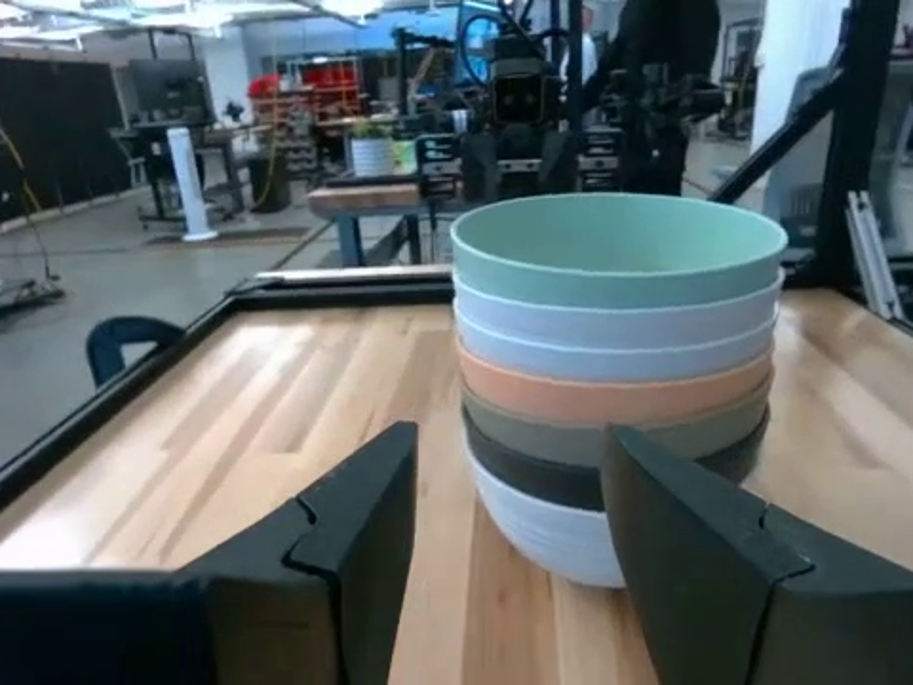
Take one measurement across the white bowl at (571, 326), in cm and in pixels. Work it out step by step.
Physical span ~ 13.3 cm
Opposite edges: (457, 310), (774, 312)
Span in the image = sqrt((774 - 457)**2 + (312 - 310)**2) = 317 px
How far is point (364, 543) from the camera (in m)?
0.066
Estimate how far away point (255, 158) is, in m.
5.619
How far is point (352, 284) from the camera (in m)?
0.832
